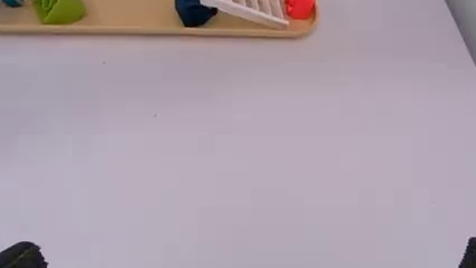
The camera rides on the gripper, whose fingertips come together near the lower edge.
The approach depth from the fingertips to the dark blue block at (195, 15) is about 0.353 m.
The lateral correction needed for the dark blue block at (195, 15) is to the left.
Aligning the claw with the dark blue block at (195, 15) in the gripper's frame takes 0.058 m left and 0.036 m down.
